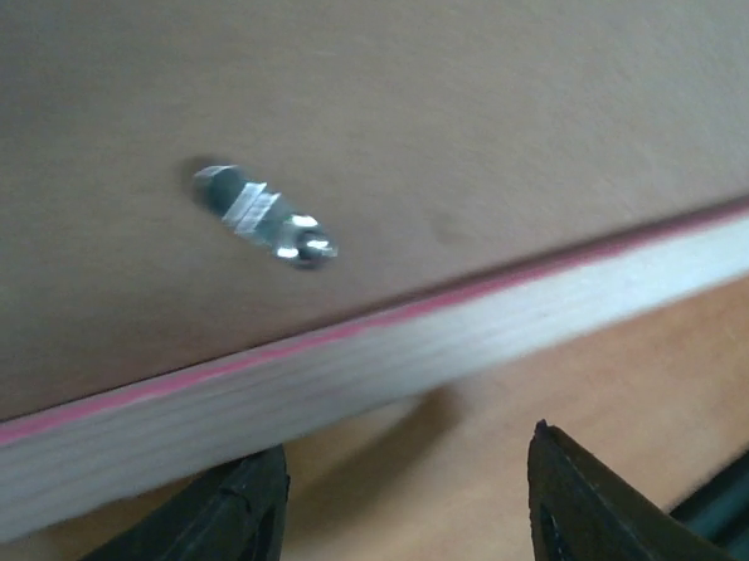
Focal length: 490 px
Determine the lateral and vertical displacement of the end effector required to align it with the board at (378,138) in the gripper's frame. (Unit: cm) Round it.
1 cm left, then 6 cm up
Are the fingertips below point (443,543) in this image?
no
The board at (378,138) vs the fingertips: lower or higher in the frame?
higher
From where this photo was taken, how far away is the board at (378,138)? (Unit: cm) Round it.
10 cm
